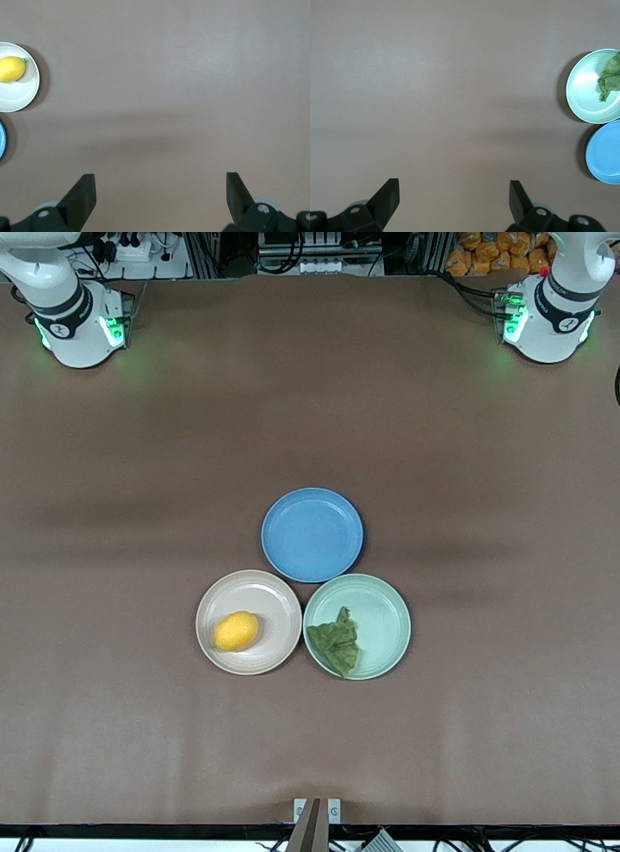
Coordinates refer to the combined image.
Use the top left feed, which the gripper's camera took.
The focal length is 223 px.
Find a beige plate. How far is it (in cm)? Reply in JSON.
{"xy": [17, 100], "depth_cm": 64.8}
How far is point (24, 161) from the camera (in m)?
0.668
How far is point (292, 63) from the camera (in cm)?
62.6
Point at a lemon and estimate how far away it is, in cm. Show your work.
Location: (8, 69)
Edges: (8, 56), (8, 82)
Size in the image = 82 - 56 = 26 px
Real size ~ 7.0 cm
Depth = focal length * real size / size in the image = 223 * 7.0 / 26 = 60.0 cm
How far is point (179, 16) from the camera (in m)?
0.624
